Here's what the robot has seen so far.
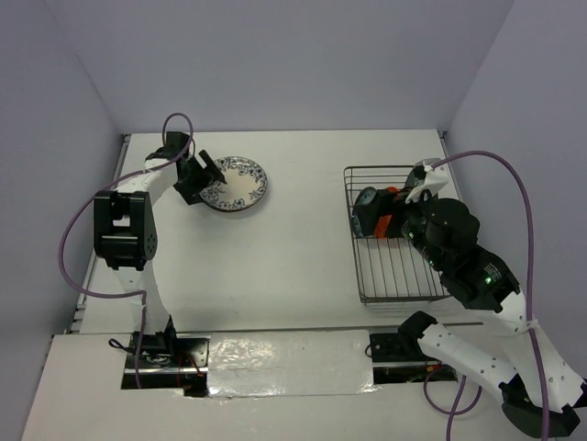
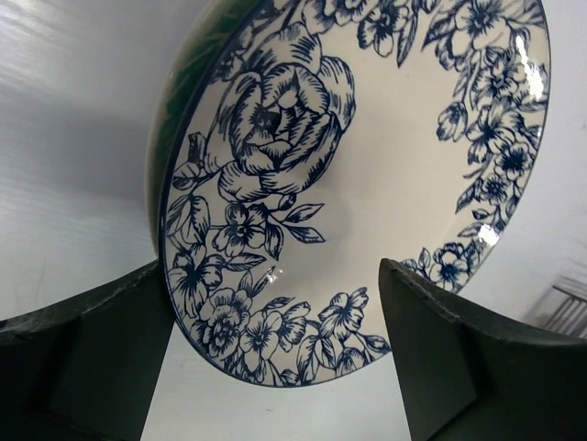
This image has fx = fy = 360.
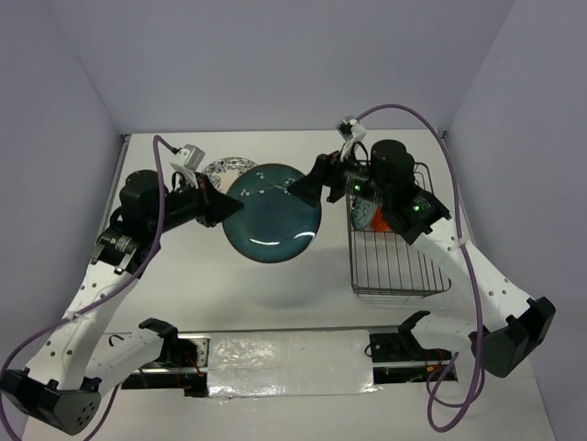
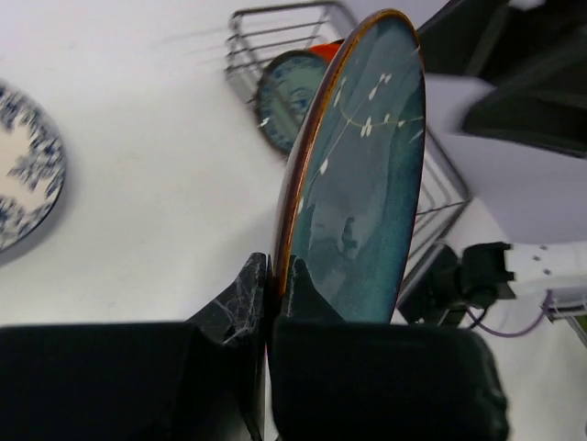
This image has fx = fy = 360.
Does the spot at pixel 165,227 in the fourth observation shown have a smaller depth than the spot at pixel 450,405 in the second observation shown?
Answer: Nope.
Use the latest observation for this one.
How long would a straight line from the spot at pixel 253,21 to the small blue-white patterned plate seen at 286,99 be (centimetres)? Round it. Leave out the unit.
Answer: 21
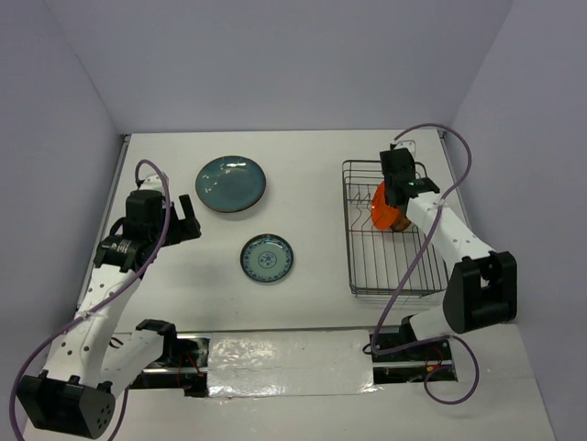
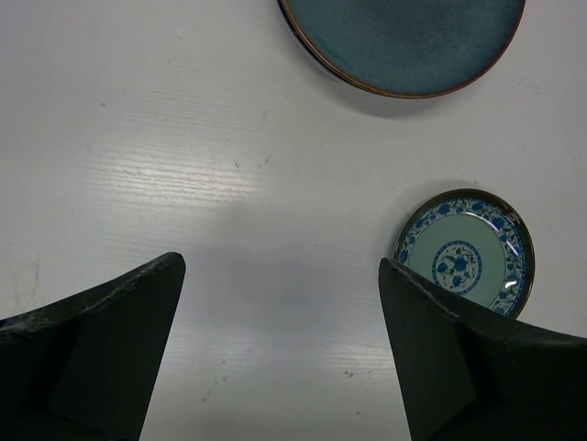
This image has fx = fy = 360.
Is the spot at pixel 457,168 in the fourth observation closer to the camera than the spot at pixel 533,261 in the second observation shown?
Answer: Nope.
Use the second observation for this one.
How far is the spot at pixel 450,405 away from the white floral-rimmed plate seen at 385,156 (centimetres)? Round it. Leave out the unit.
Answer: 12
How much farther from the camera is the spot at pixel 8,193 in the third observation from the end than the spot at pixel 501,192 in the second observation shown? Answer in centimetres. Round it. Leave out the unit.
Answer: 15
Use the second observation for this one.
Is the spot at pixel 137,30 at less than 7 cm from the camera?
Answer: Nope.
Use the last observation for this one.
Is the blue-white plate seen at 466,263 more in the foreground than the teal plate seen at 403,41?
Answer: Nope.
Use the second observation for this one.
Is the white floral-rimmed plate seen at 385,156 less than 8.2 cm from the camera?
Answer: Nope.
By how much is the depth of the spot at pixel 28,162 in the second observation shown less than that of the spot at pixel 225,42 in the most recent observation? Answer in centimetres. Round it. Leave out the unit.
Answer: 17
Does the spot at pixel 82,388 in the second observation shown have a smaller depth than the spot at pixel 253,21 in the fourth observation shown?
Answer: Yep.
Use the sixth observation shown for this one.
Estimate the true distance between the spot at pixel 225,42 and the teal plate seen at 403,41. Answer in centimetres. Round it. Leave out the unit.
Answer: 15
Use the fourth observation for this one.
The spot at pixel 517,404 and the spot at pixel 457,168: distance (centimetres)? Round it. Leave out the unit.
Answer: 48
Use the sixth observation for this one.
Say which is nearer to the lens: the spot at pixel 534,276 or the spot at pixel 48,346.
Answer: spot at pixel 48,346
